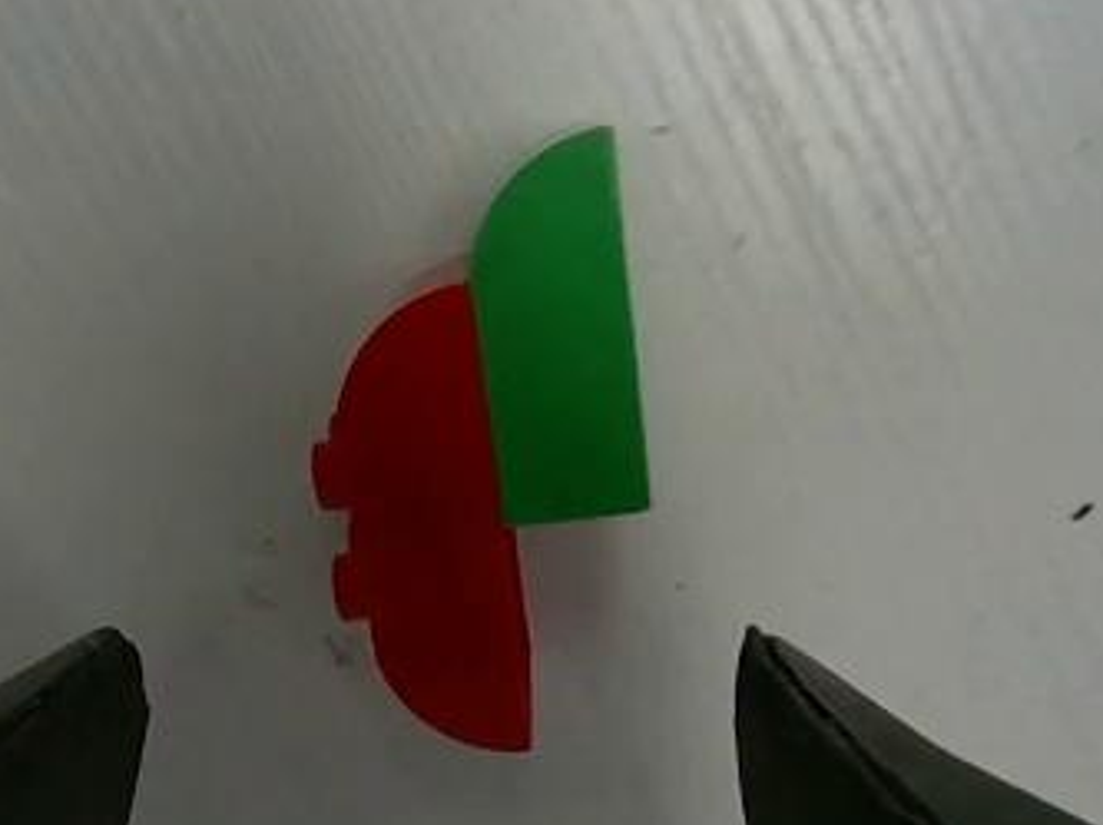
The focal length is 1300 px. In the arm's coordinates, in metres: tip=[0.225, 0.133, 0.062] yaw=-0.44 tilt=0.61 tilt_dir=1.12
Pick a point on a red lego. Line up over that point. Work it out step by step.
Red lego: at (428, 535)
Going straight down, the gripper lands at: (442, 597)
Offset right in the picture ≈ -0.002 m
Offset up in the picture ≈ 0.008 m
Picture right, in the arm's axes = (cos(yaw), sin(yaw)) = (cos(-0.44), sin(-0.44)) = (0.905, -0.426)
Picture up, in the arm's axes = (-sin(yaw), cos(yaw)) = (0.426, 0.905)
Move = offset right × picture right + offset up × picture up = -0.002 × (0.905, -0.426) + 0.008 × (0.426, 0.905) = (0.002, 0.008) m
Target = tip + move = (0.225, 0.133) + (0.002, 0.008) = (0.227, 0.141) m
Length of the move = √(0.002² + 0.008²) = 0.008 m
Lined up already (within 0.02 m)? 0.008 < 0.02, so yes
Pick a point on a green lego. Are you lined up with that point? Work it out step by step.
Green lego: at (564, 349)
Going straight down, the gripper lands at: (442, 597)
Offset right in the picture ≈ 0.016 m
Offset up in the picture ≈ 0.033 m
Picture right, in the arm's axes = (cos(yaw), sin(yaw)) = (cos(-0.44), sin(-0.44)) = (0.905, -0.426)
Picture up, in the arm's axes = (-sin(yaw), cos(yaw)) = (0.426, 0.905)
Move = offset right × picture right + offset up × picture up = 0.016 × (0.905, -0.426) + 0.033 × (0.426, 0.905) = (0.029, 0.023) m
Target = tip + move = (0.225, 0.133) + (0.029, 0.023) = (0.254, 0.156) m
Length of the move = √(0.029² + 0.023²) = 0.037 m
Lined up (within 0.02 m)? 0.037 ≥ 0.02, so no
